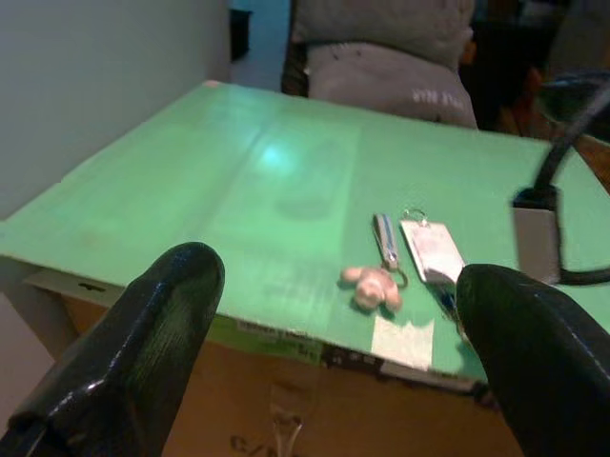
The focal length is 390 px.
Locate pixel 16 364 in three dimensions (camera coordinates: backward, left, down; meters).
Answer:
(-0.396, 0.300, 0.136)

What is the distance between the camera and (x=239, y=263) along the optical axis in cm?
33.7

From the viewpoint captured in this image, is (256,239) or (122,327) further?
(256,239)

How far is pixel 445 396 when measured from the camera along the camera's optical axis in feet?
1.06

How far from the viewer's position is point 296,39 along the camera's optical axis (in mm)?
898

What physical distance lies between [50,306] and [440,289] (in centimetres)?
40.6

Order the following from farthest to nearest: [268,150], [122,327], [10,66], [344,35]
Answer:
1. [344,35]
2. [268,150]
3. [10,66]
4. [122,327]

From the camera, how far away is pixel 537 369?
0.07 metres

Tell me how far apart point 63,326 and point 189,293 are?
1.499 ft

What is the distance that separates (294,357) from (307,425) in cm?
13.8

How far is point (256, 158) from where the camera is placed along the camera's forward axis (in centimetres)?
47.8

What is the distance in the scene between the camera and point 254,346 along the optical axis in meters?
0.32

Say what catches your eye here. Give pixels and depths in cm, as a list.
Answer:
- keys (386, 260): 35.3 cm

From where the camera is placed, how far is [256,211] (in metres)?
0.40

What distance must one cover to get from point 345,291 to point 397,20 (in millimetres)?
761

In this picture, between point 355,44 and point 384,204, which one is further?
point 355,44

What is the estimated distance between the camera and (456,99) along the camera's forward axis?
35.06 inches

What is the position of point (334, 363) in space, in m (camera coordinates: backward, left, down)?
(-0.317, -0.020, 0.108)
